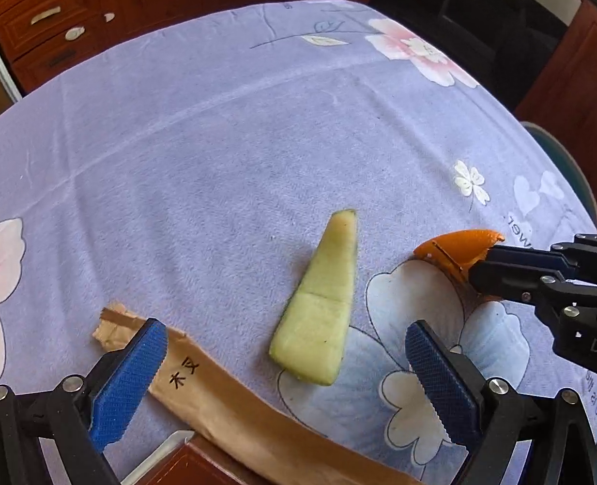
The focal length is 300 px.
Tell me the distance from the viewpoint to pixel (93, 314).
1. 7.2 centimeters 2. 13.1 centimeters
2.
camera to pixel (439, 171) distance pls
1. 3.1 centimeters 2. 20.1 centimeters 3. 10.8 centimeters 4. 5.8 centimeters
2.
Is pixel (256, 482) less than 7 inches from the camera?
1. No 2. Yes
2.
